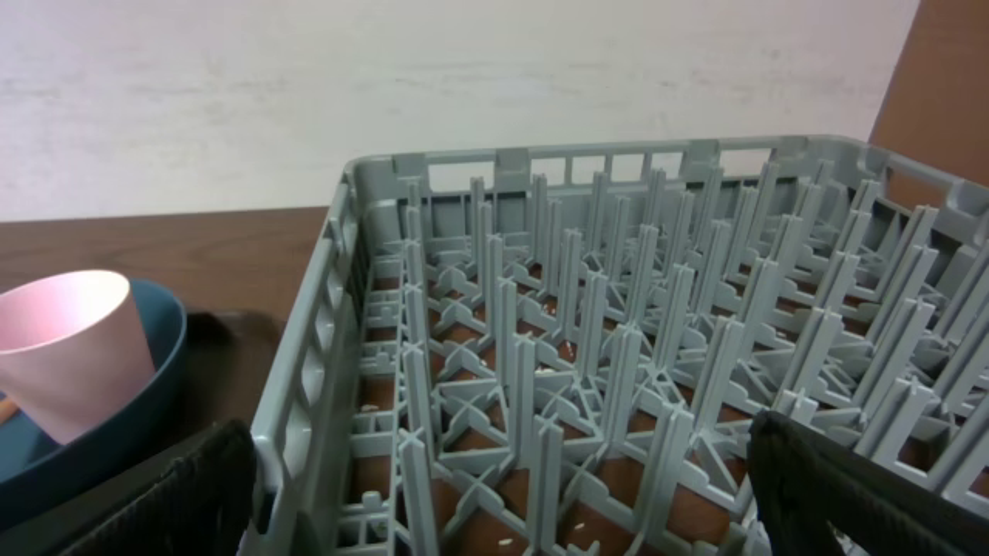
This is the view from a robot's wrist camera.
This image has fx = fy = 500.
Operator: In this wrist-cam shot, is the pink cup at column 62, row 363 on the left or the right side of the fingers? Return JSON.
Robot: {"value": "left"}
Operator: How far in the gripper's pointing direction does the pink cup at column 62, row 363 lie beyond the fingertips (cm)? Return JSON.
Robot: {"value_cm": 14}
